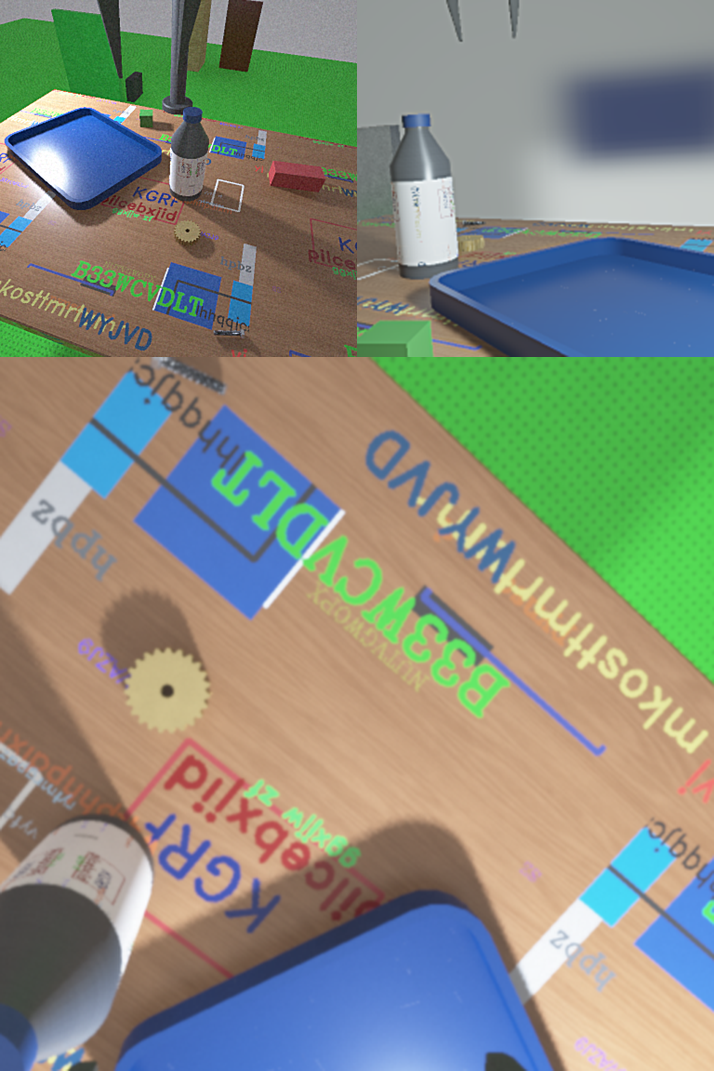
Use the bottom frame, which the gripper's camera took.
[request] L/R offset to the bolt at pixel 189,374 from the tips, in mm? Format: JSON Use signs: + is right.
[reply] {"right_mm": -40}
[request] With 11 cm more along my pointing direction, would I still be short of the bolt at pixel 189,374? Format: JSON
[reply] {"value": true}
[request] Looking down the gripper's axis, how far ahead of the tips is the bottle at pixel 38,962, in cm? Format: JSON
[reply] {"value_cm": 12}
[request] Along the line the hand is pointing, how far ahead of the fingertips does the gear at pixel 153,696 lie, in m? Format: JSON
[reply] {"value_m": 0.24}
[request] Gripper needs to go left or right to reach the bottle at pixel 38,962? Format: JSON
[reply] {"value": "left"}
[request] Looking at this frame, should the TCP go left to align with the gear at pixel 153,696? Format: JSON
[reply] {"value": true}
